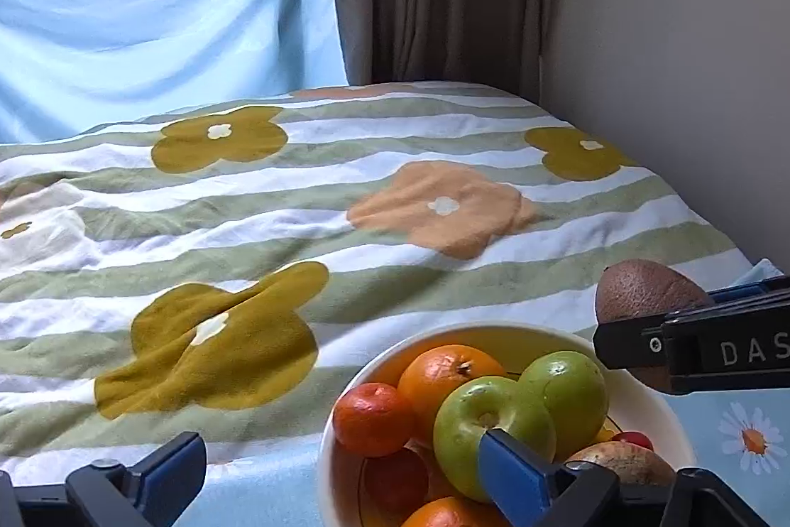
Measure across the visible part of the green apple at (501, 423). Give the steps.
Actual size ≈ 4.9 cm
Edges: (439, 466), (538, 399)
Size in pixels = sqrt((538 - 439)^2 + (466 - 399)^2) = 120 px
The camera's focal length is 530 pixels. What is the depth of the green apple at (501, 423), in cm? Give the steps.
Distance from the camera = focal length * actual size / size in pixels = 530 * 4.9 / 120 = 21.6 cm
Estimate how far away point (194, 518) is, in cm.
25.6
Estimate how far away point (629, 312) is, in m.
0.182
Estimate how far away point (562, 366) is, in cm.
25.3
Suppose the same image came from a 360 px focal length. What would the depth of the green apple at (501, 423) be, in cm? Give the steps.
Distance from the camera = focal length * actual size / size in pixels = 360 * 4.9 / 120 = 14.7 cm
